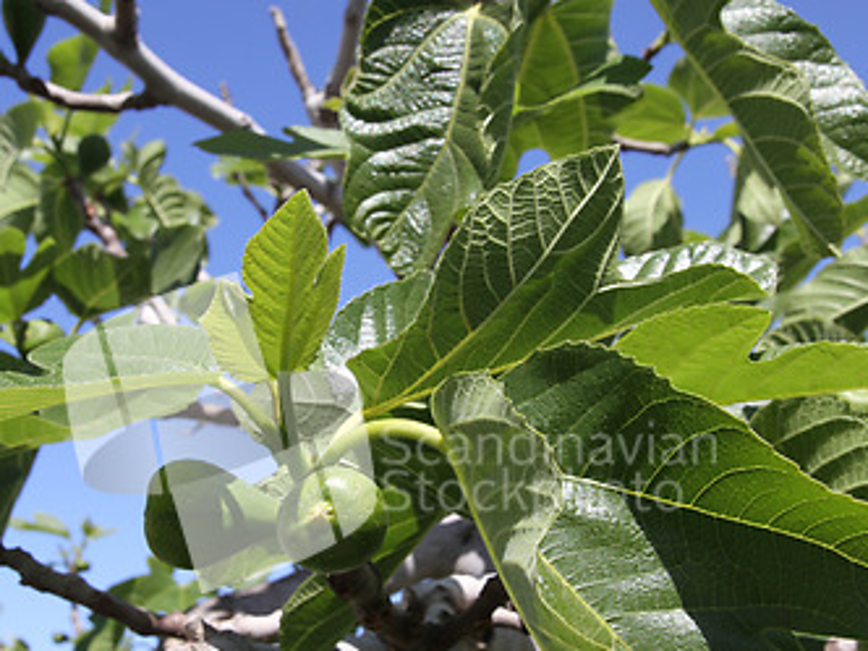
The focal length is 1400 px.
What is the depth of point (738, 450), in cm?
35.4
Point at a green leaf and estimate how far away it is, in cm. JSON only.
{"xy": [712, 592], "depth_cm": 36.4}
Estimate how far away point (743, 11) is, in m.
0.544
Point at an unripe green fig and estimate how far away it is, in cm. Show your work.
Location: (205, 513)
Endpoints: (147, 513), (275, 513)
Size in pixels = 275 - 147 = 128 px
Actual size: about 3.6 cm
Depth = focal length * actual size / size in pixels = 1400 * 3.6 / 128 = 39.4 cm
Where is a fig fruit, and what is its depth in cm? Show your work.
Location: (333, 518)
Endpoints: (283, 547), (380, 492)
Size in pixels = sqrt((380 - 283)^2 + (547 - 492)^2) = 112 px
Actual size: about 2.9 cm
Depth = focal length * actual size / size in pixels = 1400 * 2.9 / 112 = 36.2 cm
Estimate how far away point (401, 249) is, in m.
0.460
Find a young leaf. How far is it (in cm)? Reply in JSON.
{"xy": [783, 375], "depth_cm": 39.7}
